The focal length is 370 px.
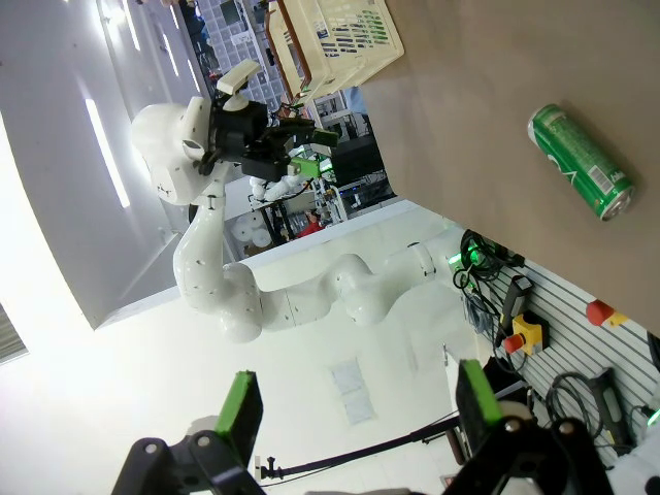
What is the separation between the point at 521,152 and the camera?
455 mm

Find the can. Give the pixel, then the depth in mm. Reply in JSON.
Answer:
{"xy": [580, 163], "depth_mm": 301}

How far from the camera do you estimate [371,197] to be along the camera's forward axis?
3.817 meters

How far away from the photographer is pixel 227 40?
5852 millimetres

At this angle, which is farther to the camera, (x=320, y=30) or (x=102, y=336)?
(x=102, y=336)

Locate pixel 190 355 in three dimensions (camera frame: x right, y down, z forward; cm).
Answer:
(-83.1, 58.3, 206.2)

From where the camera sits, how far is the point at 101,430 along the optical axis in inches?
83.70

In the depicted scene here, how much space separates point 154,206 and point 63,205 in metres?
1.594

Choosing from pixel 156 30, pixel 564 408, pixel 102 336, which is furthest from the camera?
pixel 156 30

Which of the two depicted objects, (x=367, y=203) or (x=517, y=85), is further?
(x=367, y=203)

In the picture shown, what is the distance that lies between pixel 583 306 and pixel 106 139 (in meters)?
3.499

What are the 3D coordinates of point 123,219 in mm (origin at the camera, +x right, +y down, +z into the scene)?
(-1738, -320, 2797)

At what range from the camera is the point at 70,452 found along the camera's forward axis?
214.9 cm

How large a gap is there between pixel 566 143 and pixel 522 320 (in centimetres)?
56.5

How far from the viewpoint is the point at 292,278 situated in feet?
6.470

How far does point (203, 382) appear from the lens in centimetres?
212.8

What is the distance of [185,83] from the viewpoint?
18.382ft

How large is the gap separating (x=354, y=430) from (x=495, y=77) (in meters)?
2.500
